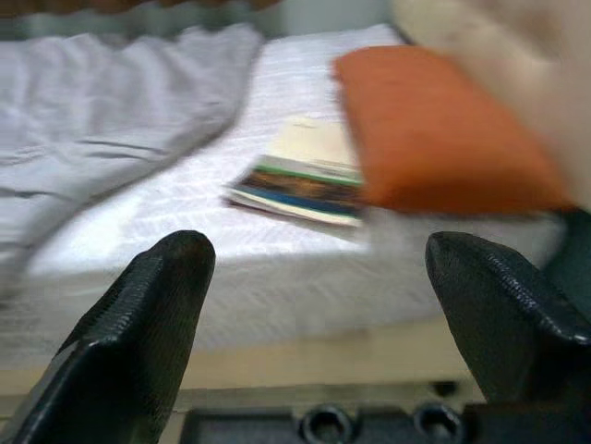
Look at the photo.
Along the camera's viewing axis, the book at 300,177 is 59 centimetres out.
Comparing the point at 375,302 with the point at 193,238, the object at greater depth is the point at 375,302.
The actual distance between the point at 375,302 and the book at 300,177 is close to 22 centimetres.
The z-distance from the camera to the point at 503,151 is 44 centimetres.
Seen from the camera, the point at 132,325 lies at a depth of 6 centimetres.
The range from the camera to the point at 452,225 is 50 centimetres.
